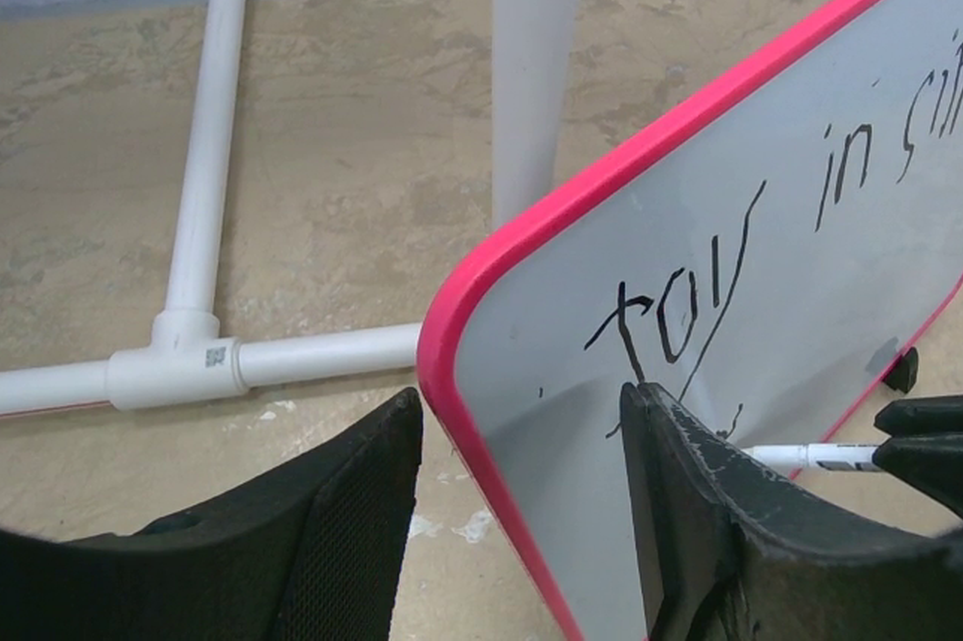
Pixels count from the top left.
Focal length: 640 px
[INFO] lateral correction for the whiteboard near (731, 271): right
[INFO] the white marker fingertip range (centimeters): 13.5
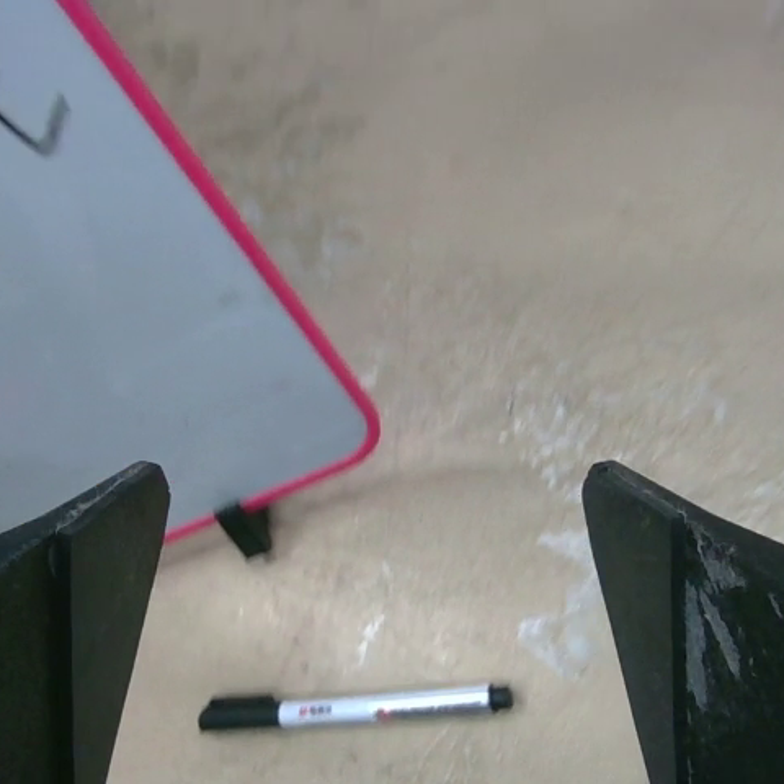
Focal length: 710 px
[INFO] lateral correction for the marker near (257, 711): left
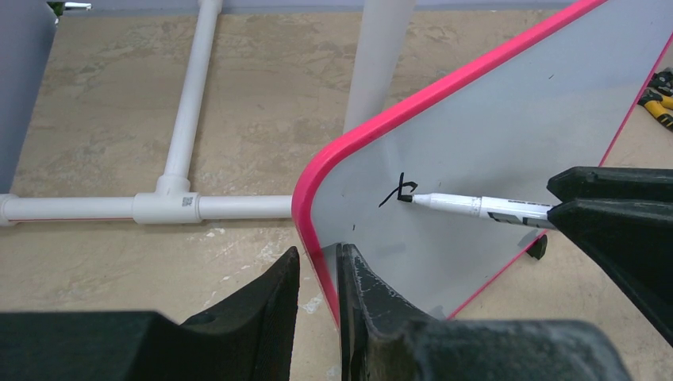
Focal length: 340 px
[INFO] lateral correction for the whiteboard near (520, 118): right
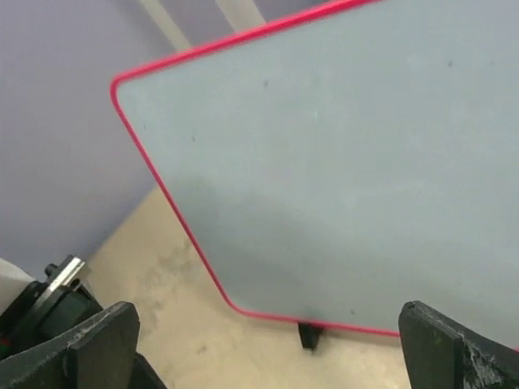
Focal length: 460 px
[INFO] lateral correction for the whiteboard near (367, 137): right
